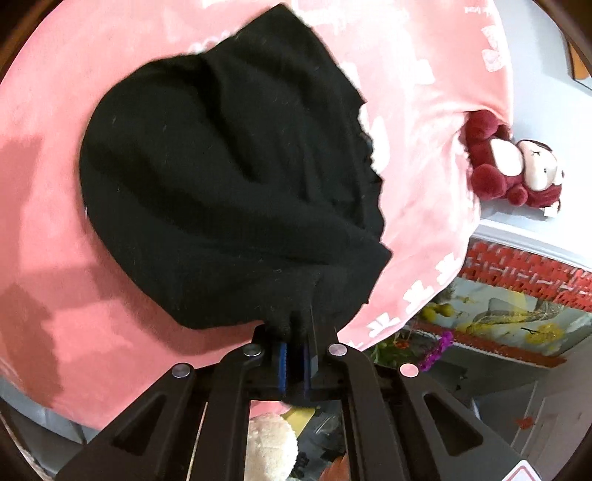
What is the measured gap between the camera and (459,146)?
0.713 m

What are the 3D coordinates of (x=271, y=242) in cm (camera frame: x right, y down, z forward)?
(-2.1, -0.5, 18.3)

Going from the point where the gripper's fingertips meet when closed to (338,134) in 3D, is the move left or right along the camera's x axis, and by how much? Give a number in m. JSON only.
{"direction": "right", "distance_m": 0.044}

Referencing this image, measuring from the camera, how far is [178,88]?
10.4 centimetres

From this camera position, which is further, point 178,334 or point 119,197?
point 178,334

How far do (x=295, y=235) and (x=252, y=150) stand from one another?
8.1 cm

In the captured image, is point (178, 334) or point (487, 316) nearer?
point (178, 334)

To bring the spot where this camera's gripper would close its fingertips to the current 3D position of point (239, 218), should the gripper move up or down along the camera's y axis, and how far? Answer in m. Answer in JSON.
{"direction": "up", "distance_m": 0.056}

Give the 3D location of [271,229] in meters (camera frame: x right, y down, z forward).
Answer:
(-0.020, -0.015, 0.177)

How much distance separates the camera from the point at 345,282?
1.016ft

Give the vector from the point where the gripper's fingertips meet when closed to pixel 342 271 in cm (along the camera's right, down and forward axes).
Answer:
(5.9, -0.6, 16.0)

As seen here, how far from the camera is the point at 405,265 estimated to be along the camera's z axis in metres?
0.612

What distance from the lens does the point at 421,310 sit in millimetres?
1605

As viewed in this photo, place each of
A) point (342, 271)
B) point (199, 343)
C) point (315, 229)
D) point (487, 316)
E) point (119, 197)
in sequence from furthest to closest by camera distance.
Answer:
point (487, 316), point (342, 271), point (315, 229), point (199, 343), point (119, 197)

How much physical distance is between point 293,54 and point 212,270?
19.2 centimetres

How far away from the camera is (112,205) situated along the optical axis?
9.6 cm

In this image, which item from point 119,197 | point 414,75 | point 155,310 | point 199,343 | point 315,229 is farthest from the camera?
point 414,75

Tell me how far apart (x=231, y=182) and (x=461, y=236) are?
2.477 ft

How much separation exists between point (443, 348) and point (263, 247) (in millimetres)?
1389

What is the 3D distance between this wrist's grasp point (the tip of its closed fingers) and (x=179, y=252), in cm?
8.2

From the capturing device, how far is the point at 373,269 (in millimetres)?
362

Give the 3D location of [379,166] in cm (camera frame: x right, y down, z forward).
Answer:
(14.4, -14.4, 36.4)

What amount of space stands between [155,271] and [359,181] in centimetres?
22.6

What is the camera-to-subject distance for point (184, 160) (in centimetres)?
11.7

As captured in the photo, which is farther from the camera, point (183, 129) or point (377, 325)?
point (377, 325)

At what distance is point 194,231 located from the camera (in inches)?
5.47

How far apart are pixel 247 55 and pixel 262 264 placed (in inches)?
6.54
